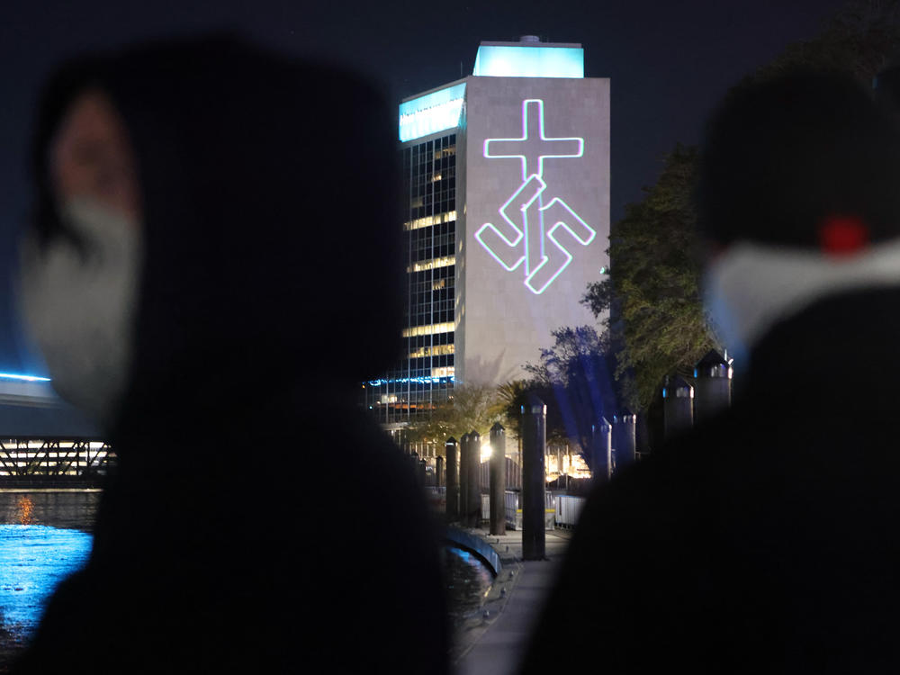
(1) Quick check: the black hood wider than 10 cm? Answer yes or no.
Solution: Yes
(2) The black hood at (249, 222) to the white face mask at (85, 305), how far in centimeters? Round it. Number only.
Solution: 12
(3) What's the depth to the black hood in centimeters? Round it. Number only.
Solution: 112
